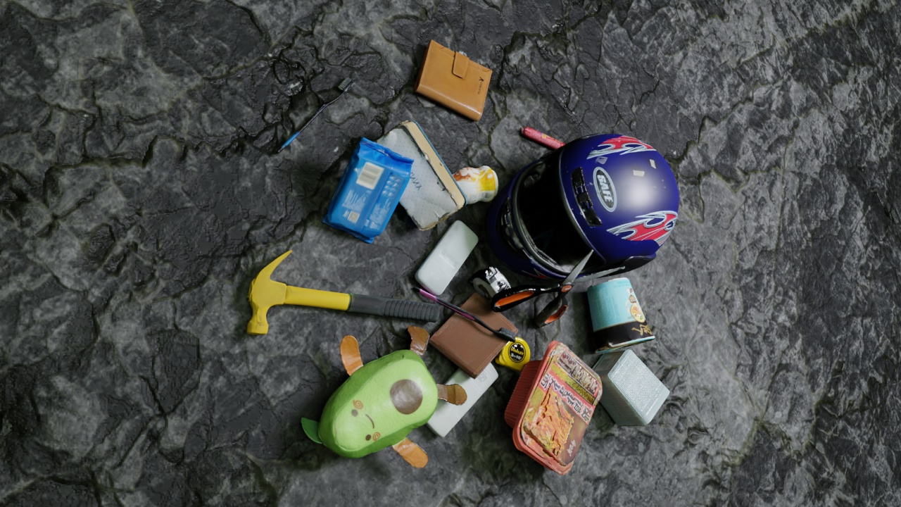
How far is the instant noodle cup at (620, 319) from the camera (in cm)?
118.3
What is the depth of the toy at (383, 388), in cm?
96.5
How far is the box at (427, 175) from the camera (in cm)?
105.1
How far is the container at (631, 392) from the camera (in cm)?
116.8
